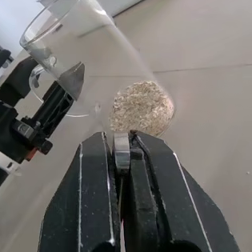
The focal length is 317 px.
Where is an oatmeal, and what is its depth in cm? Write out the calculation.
Location: (142, 107)
Opposite edges: (113, 103), (172, 111)
Size in pixels = √((172 − 113)² + (111 − 103)²) = 60 px
Real size ≈ 4.6 cm
Distance from the camera = focal length × real size / size in pixels = 317 × 4.6 / 60 = 24.3 cm
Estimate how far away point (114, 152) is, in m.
0.08
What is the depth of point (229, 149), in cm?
17.8
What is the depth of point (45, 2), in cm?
48.8
